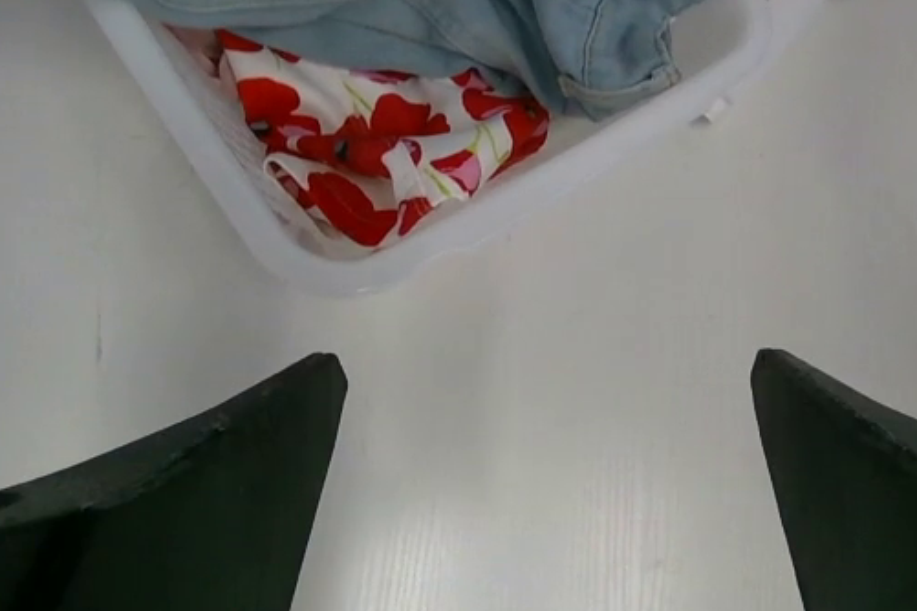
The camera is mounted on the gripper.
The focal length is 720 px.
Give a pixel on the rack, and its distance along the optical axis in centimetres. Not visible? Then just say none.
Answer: none
Can the camera see the basket right now?
Answer: Yes
